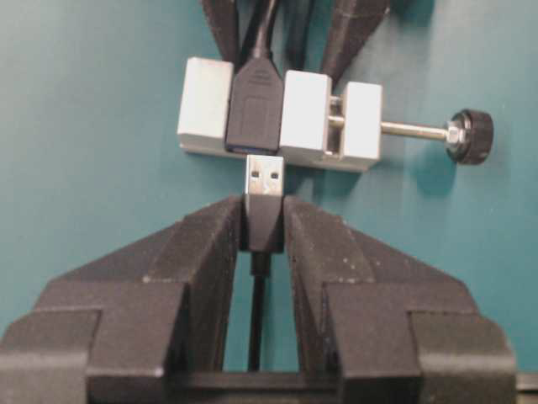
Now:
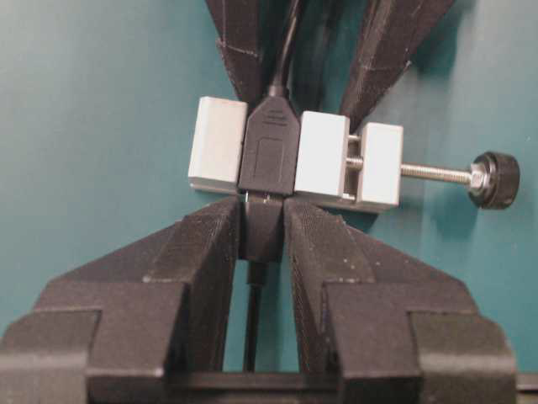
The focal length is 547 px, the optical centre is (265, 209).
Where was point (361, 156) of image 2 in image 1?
[342, 115]
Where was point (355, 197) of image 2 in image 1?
[338, 154]
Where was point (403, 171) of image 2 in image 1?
[383, 128]
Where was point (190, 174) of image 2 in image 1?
[179, 132]
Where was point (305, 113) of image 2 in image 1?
[288, 72]
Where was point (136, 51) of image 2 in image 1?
[124, 18]
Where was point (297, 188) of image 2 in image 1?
[282, 143]
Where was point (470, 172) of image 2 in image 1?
[447, 128]
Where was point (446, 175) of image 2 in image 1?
[425, 132]
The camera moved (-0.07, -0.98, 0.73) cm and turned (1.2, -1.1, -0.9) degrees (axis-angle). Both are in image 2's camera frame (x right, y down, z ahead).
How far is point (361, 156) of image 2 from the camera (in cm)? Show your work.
In image 1: (342, 115)
Lens distortion: small
With the camera's turn undone = (342, 115) rotated by (-1.2, 1.1, 0.9) degrees = (354, 128)
Shift in y = 128 - 156 = -28 px
Pixels from centre = 128 - 209 = -81 px
Depth = (focal length × move down - pixels from centre × move ahead) / shift = (547 × (-0.98) - (-81) × 0.73) / (-28) = (-536.06 - (-59.13)) / (-28) = -476.93 / (-28) = 17.0 cm
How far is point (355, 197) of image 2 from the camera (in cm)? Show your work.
In image 1: (338, 154)
Lens distortion: small
With the camera's turn undone = (338, 154) rotated by (-1.2, 1.1, 0.9) degrees = (349, 167)
Shift in y = 167 - 197 = -30 px
Pixels from centre = 167 - 209 = -42 px
Depth = (focal length × move down - pixels from centre × move ahead) / shift = (547 × (-0.98) - (-42) × 0.73) / (-30) = (-536.06 - (-30.66)) / (-30) = -505.4 / (-30) = 16.8 cm
